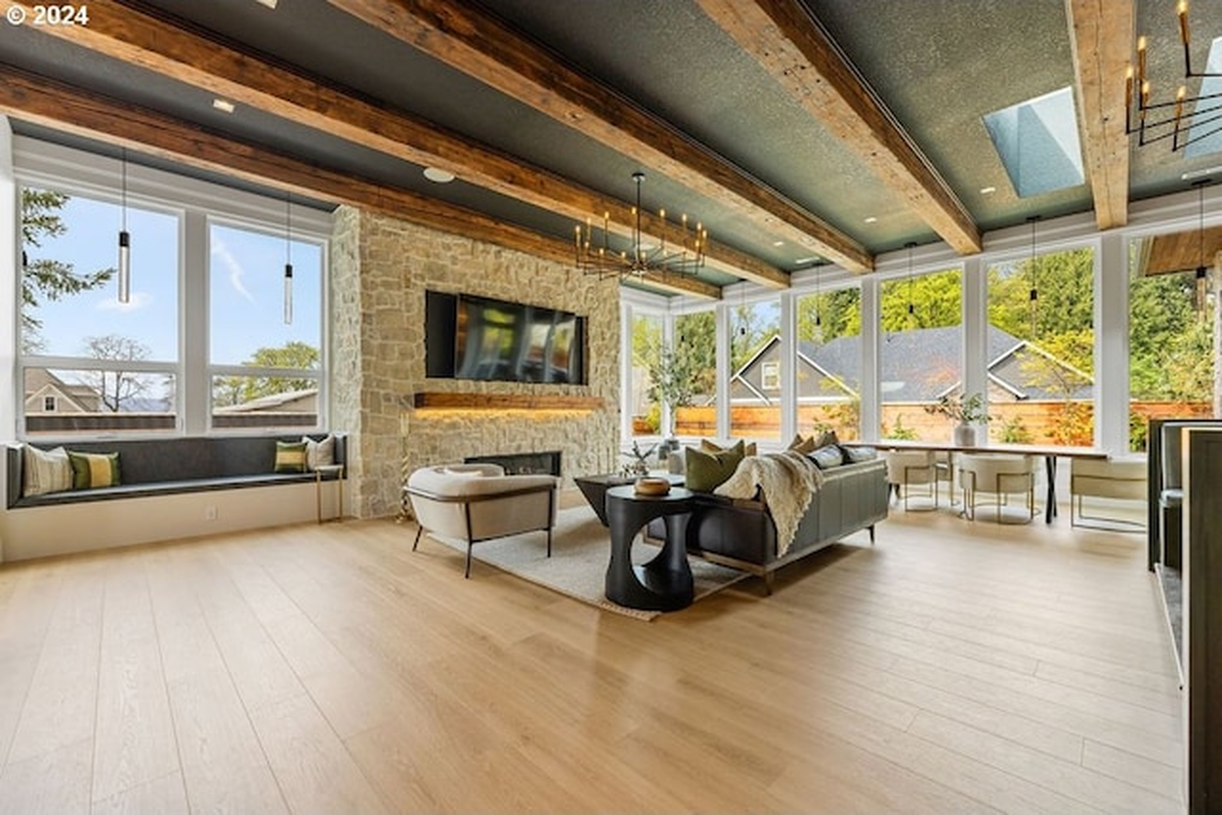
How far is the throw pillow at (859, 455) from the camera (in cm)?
477.7
